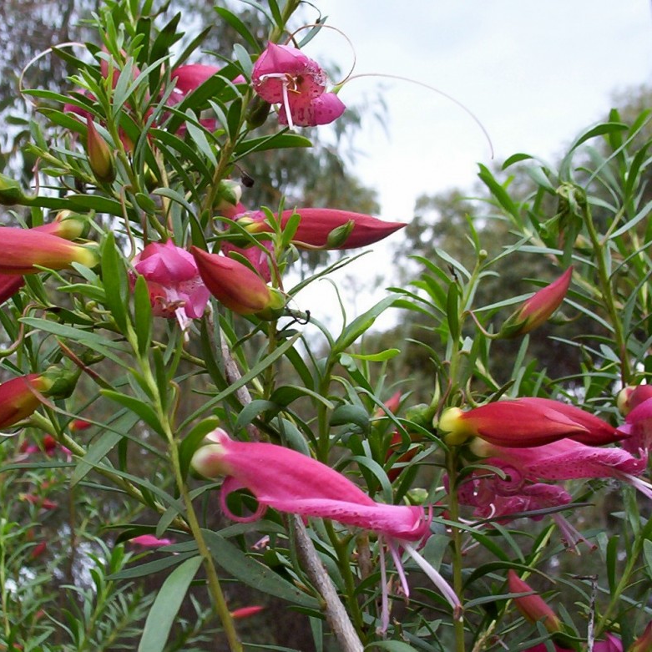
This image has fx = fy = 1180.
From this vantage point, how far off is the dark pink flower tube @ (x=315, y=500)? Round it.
around 6 inches
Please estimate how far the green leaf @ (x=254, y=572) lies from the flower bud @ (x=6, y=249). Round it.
around 2 inches
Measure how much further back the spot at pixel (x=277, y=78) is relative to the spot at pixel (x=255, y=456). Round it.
around 1 inch
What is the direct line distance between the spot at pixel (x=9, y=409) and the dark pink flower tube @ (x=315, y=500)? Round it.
around 2 inches
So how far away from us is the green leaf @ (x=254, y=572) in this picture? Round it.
around 6 inches
